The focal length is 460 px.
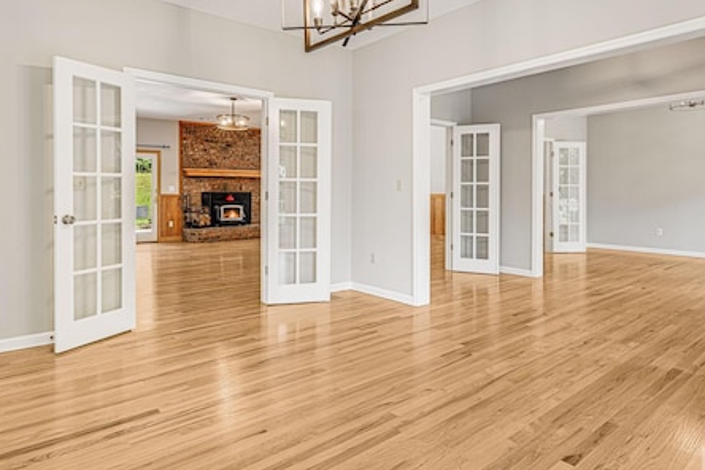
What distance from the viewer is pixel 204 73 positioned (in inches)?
171

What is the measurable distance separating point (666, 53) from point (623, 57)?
43cm

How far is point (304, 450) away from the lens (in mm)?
2164

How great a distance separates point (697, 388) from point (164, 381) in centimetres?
321

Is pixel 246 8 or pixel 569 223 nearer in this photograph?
pixel 246 8

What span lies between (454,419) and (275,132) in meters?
3.36

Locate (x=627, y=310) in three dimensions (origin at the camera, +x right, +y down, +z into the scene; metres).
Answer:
(2.69, 0.72, 4.57)

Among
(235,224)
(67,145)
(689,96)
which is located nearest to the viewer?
(67,145)

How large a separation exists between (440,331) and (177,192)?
8.49 metres

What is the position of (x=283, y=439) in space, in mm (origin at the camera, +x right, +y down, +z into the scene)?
(-324, 950, 2262)

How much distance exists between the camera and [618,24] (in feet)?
10.0

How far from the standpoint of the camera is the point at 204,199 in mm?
10980

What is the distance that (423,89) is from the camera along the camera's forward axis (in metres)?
4.57

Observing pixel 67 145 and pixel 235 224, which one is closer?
pixel 67 145

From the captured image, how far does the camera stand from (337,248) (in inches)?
215

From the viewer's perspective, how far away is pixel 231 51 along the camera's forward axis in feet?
14.7

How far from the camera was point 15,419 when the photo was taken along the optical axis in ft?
8.07

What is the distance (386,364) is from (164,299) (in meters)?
3.00

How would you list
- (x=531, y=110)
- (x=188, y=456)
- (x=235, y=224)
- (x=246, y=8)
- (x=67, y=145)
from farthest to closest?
1. (x=235, y=224)
2. (x=531, y=110)
3. (x=246, y=8)
4. (x=67, y=145)
5. (x=188, y=456)

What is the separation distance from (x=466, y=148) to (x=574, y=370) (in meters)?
4.37

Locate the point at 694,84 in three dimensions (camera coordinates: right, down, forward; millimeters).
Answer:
(3761, -1657, 4942)

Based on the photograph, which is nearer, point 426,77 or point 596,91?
point 426,77

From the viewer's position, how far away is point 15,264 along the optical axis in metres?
3.49
